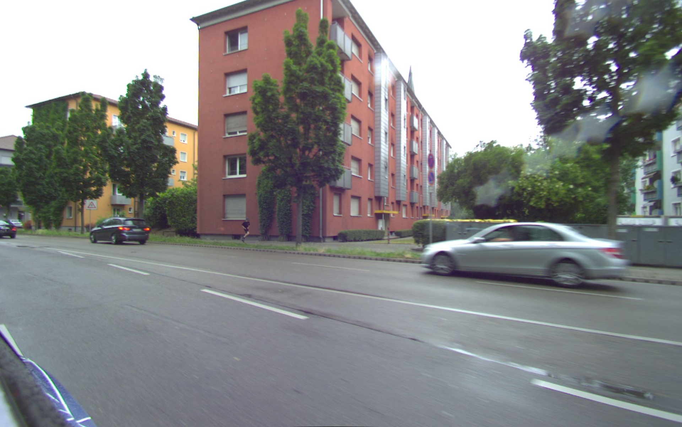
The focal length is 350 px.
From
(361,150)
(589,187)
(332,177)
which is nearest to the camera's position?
(332,177)

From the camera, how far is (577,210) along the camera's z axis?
2170cm

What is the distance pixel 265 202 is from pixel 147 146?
906 centimetres

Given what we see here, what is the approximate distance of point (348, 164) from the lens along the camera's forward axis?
23.6m

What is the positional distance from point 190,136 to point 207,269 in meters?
49.7

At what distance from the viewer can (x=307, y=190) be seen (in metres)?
17.2

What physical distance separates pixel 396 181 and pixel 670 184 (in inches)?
974

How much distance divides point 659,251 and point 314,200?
16.1 meters

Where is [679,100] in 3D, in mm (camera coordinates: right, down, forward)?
(8637, -2723, 8912)

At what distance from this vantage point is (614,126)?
949 centimetres

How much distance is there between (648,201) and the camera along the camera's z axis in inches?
1477

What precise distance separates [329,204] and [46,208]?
132ft

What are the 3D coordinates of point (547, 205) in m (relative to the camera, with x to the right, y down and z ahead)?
(11.53, -0.36, 19.28)

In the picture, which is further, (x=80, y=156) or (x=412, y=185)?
(x=412, y=185)

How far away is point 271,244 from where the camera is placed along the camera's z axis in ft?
59.6

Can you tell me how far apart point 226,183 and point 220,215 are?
2.19 metres

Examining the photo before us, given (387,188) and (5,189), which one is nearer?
(387,188)

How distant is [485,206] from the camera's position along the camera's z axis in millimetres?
23464

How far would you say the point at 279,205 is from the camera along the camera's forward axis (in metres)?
21.8

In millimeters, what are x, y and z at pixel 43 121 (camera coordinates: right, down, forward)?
(-35510, -10701, 43096)

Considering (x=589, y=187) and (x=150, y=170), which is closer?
(x=589, y=187)

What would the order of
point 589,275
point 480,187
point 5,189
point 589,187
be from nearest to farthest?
1. point 589,275
2. point 589,187
3. point 480,187
4. point 5,189

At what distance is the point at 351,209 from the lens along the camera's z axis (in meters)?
24.8
